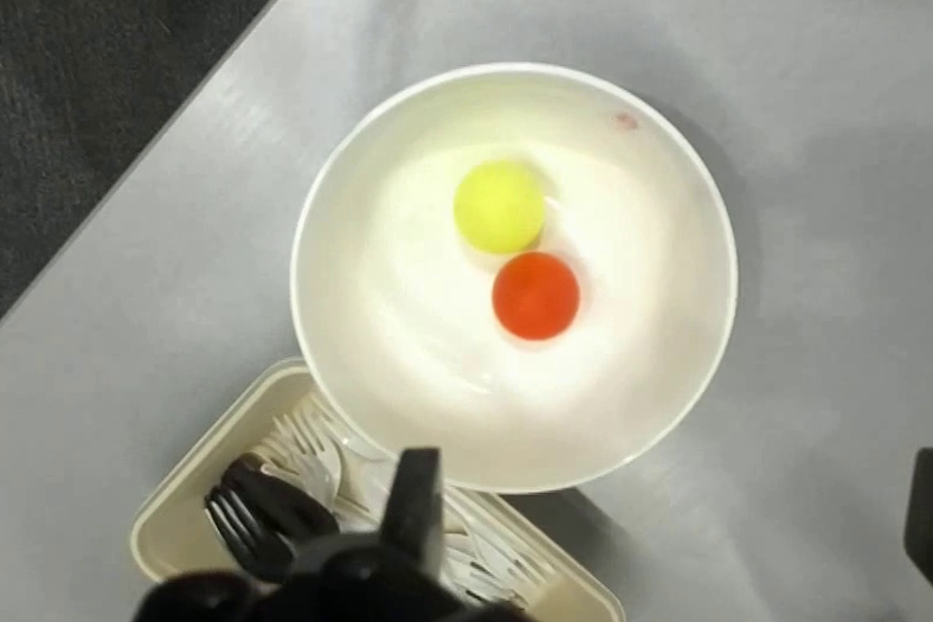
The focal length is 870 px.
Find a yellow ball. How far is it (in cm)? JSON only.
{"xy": [501, 209], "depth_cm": 36.3}
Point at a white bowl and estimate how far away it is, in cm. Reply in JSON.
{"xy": [642, 353], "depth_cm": 38.8}
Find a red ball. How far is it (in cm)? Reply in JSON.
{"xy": [535, 296], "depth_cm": 37.8}
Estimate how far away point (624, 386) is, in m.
0.391
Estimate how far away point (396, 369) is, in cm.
39.9
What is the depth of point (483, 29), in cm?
37.8
